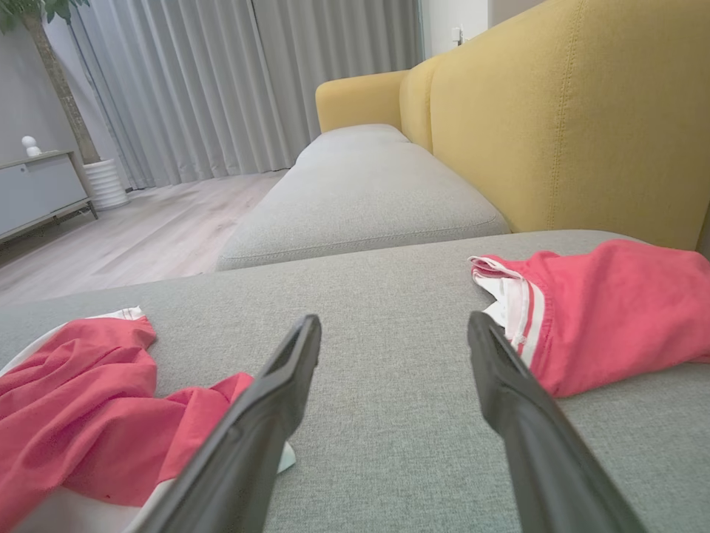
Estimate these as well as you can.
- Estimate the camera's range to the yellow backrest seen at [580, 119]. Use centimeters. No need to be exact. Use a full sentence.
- The camera sees the yellow backrest seen at [580, 119] at a depth of 52 centimeters.
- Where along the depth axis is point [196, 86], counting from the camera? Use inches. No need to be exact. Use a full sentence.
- Point [196, 86] sits 137 inches from the camera.
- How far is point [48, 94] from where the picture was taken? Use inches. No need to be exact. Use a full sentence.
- Seen from the camera, point [48, 94] lies at a depth of 116 inches.
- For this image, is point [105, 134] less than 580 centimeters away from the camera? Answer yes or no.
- yes
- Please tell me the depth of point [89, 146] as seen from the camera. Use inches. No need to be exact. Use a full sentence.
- Point [89, 146] appears at a camera distance of 122 inches.
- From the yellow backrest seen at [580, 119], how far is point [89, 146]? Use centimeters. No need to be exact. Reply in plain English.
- Straight-line distance, the yellow backrest seen at [580, 119] to point [89, 146]: 361 centimeters.
